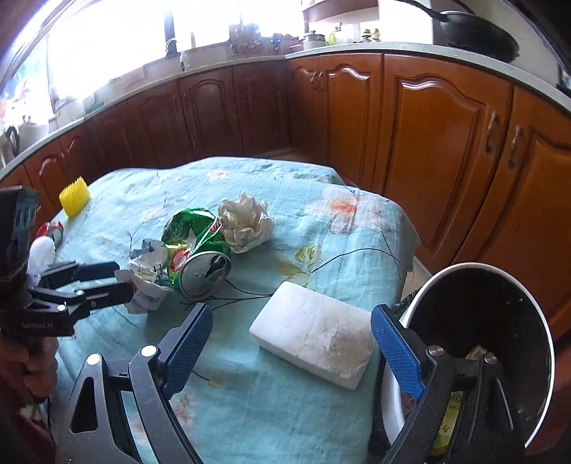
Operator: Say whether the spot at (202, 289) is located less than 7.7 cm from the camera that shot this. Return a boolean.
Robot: false
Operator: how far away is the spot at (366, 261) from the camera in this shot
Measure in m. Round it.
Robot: 0.19 m
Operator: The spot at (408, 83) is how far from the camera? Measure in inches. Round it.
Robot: 17 in
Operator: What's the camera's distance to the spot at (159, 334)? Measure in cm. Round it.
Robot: 15 cm
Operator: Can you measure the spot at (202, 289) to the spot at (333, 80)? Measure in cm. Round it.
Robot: 95 cm
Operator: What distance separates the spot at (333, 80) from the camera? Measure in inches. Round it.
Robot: 28 in
